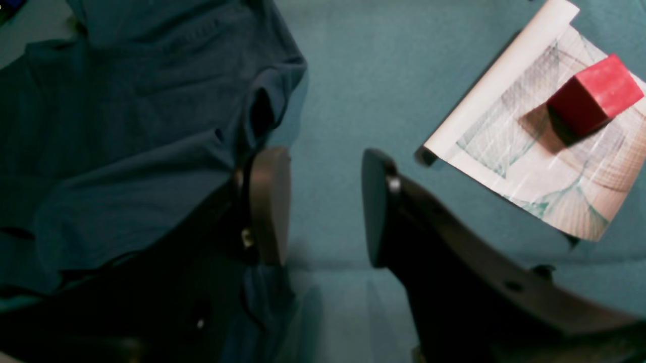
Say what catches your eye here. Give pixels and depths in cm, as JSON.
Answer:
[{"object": "curled paper sheet", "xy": [530, 152], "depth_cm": 17.7}, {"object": "red cube", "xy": [596, 96], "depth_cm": 15.1}]

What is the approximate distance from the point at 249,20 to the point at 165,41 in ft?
0.283

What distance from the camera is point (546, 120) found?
0.586 ft

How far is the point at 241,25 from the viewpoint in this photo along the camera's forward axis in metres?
0.250

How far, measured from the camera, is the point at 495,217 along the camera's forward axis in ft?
0.567

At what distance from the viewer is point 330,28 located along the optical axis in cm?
22.8

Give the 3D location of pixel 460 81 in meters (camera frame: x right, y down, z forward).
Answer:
(0.099, -0.072, 0.197)

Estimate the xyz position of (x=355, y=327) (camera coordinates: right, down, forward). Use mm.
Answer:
(20, 91, 172)

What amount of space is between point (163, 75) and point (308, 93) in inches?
5.61

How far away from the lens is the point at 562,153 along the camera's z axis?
0.569 ft

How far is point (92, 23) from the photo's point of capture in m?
0.285

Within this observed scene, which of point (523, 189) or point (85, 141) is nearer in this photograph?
point (523, 189)

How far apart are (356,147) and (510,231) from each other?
111mm

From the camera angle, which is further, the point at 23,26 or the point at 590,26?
the point at 23,26

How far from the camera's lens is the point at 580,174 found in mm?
170

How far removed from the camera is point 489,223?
0.173 meters

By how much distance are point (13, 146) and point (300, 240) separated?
12.21 inches
